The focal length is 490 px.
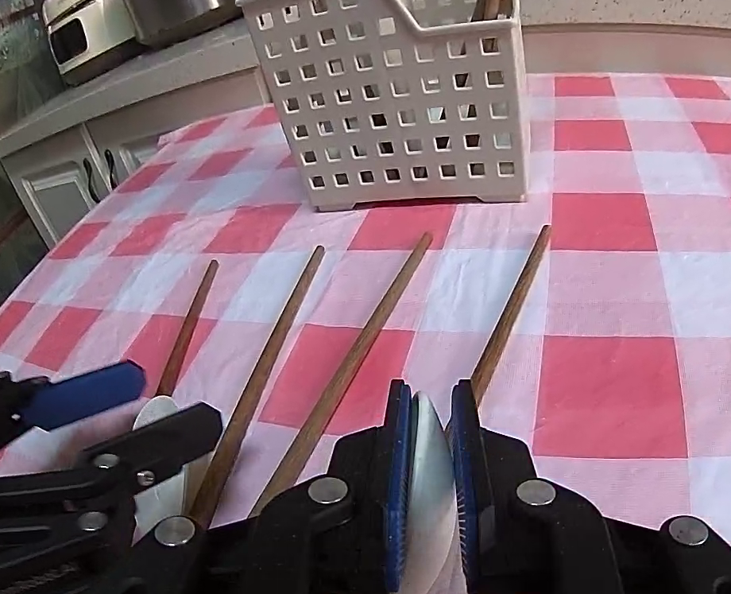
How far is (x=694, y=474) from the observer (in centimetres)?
13.0

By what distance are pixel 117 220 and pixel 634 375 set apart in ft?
1.460

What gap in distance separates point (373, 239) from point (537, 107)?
21.1 centimetres

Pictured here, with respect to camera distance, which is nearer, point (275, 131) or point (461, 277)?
point (461, 277)

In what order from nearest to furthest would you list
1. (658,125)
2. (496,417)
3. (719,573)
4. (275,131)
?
(719,573) < (496,417) < (658,125) < (275,131)

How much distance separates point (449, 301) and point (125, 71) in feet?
2.445

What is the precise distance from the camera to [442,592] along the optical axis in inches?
5.13

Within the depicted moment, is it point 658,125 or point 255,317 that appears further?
point 658,125

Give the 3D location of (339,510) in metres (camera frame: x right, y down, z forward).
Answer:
(-0.005, 0.035, 0.076)

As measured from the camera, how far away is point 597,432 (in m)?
0.156

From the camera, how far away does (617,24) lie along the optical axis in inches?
14.68

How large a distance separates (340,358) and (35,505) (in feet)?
0.472

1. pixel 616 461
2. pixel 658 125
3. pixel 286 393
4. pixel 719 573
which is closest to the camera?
pixel 719 573

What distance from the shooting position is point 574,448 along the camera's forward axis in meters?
0.154

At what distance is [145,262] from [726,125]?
1.513 feet

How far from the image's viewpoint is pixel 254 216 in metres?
0.345

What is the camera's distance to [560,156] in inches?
11.96

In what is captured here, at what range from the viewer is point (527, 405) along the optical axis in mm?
173

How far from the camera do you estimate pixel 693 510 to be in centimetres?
12.1

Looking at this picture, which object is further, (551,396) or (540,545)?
(551,396)

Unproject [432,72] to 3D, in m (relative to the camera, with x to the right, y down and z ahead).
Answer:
(0.033, -0.116, 0.234)

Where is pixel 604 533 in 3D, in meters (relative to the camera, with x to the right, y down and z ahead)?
(0.034, 0.036, 0.061)

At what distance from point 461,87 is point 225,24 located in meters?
0.724
